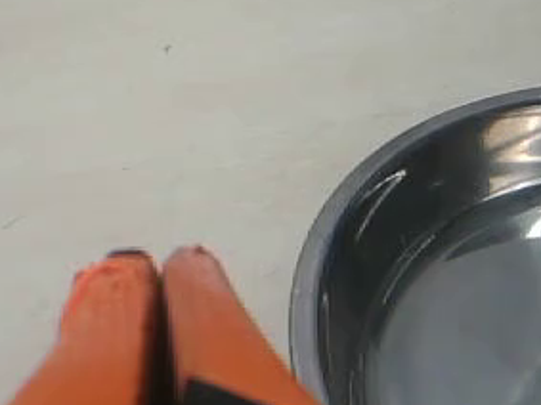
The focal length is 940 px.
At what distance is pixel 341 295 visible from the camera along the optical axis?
0.926ft

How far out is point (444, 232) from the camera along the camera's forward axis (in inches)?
13.18

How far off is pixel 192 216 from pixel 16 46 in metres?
0.17

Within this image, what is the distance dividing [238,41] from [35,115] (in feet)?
0.37

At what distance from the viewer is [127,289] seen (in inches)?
4.10

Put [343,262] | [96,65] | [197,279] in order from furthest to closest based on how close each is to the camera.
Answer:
[96,65] > [343,262] > [197,279]

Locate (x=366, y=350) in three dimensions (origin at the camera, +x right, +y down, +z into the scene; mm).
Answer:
(28, 44, 302)

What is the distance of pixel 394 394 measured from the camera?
305mm

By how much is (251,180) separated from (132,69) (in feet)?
0.35

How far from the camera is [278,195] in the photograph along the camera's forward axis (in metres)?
0.40

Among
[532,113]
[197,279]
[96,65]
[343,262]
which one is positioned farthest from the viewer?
[96,65]

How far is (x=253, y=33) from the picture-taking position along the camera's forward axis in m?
0.49

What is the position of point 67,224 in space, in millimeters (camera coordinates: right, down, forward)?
(-84, 10, 389)

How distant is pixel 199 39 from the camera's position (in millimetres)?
489

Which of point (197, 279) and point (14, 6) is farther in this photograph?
point (14, 6)

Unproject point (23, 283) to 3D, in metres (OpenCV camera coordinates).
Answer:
(-0.096, 0.032, 0.366)

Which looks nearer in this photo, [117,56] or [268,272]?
[268,272]

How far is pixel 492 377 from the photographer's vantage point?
0.31m

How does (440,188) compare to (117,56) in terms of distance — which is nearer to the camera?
(440,188)

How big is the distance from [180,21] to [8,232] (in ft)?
0.56

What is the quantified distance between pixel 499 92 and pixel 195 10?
0.552 feet

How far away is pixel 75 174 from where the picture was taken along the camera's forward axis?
0.41 m

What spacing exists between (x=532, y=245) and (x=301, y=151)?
10.9 cm
